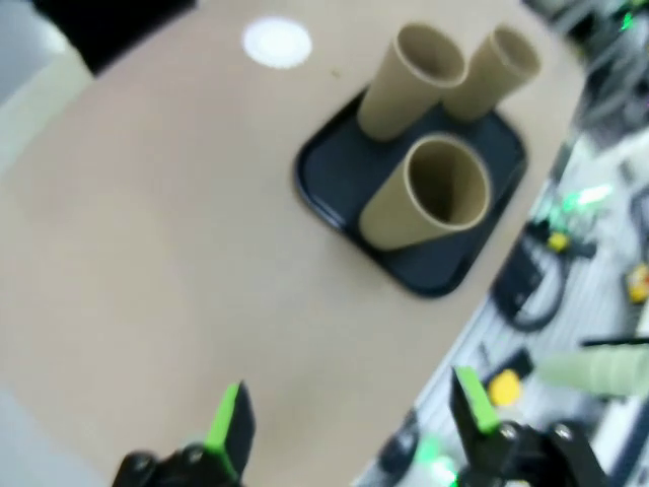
1. Between the surface at x=159, y=129 and the surface at x=133, y=122, how far is it?
3.9cm
2. distance from camera to the surface at x=282, y=416?
39.4cm
3. From the camera, how far is the surface at x=173, y=183?
40.4cm
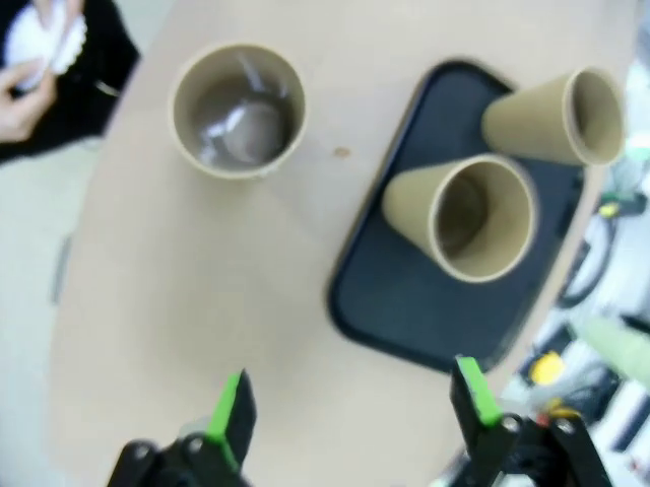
4. Between the surface at x=604, y=414 and the surface at x=240, y=20, how far is it?
108.8cm
5. distance from camera to the surface at x=240, y=20?
32.8cm
6. From the camera, how far is the surface at x=611, y=297?
64.3cm
